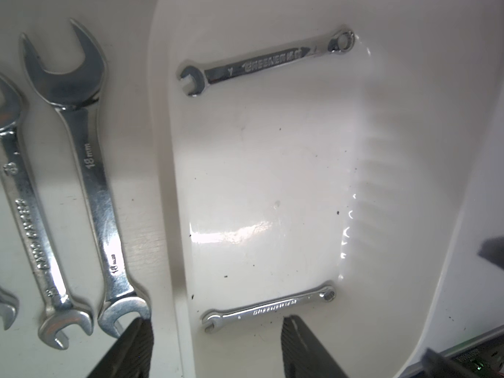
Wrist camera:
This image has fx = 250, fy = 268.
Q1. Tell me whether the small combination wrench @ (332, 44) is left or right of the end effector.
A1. Right

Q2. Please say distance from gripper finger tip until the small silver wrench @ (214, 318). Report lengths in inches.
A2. 4.1 inches

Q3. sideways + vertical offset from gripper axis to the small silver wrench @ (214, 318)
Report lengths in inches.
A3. Left: 0.2 inches, down: 3.2 inches

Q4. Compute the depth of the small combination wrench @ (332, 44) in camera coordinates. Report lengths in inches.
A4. 6.0 inches

